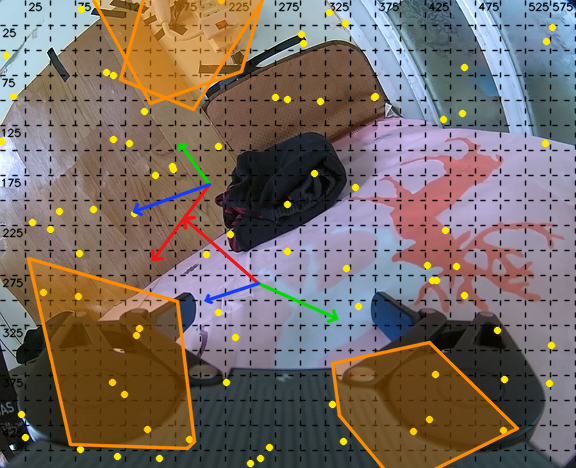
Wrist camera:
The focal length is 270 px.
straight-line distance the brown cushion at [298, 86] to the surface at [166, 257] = 0.49 m
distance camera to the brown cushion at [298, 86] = 0.52 m
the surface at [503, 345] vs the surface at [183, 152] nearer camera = The surface at [503, 345]
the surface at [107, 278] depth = 0.56 m
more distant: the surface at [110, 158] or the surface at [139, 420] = The surface at [110, 158]
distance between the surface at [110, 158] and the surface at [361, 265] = 0.52 m
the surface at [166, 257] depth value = 0.57 m
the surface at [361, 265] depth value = 0.18 m
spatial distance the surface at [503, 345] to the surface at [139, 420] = 0.10 m
